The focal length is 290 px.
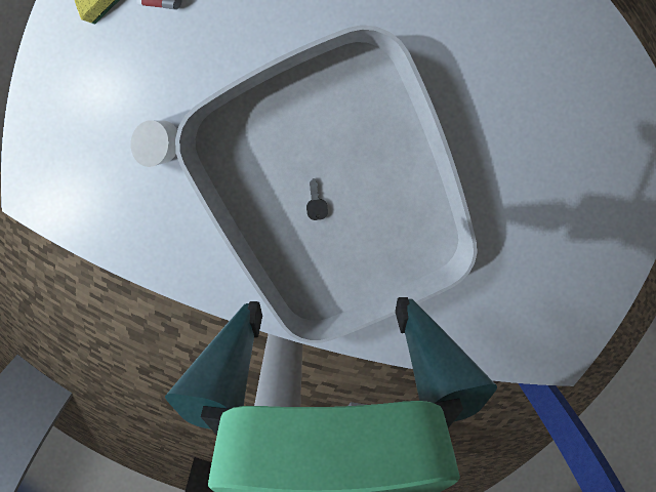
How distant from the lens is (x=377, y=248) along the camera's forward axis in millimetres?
286

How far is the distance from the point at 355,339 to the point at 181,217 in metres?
0.242

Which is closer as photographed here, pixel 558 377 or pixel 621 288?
pixel 621 288

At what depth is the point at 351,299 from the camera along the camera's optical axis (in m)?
0.308

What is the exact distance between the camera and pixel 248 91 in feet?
0.731

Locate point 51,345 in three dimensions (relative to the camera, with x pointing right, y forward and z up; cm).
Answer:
(-224.6, 144.7, -81.3)

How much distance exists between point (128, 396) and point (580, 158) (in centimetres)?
264.0

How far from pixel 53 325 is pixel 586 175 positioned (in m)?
2.702

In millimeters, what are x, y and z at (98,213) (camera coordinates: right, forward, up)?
(-268, 259, 38)

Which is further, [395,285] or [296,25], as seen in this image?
[395,285]

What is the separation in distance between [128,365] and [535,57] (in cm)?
226.1

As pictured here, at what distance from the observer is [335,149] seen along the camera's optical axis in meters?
0.247

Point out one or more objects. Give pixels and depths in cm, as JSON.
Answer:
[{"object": "cylinder", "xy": [154, 142], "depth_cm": 21.5}, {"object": "tray", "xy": [363, 173], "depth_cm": 25.7}, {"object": "battery", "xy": [161, 3], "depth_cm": 17.0}, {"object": "key", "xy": [316, 203], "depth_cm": 26.2}]

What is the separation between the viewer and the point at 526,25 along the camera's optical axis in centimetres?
19.5

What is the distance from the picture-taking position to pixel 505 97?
23.0 cm

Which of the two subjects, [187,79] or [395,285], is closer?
[187,79]

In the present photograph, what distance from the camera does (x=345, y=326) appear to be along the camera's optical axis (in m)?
0.289

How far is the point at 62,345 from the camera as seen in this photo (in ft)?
4.723
